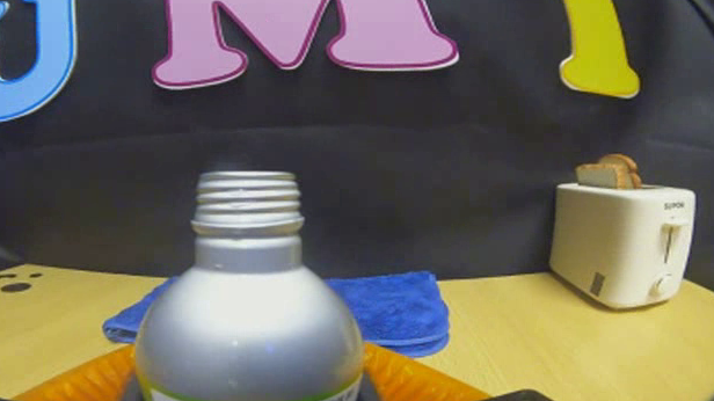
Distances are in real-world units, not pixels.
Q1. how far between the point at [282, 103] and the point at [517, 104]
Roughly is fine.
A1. 29 cm

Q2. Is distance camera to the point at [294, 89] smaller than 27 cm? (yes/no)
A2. no

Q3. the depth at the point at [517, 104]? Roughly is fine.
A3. 42 cm

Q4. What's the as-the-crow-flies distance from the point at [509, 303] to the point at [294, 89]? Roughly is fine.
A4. 38 cm

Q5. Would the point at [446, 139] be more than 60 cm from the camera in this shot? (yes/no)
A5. no

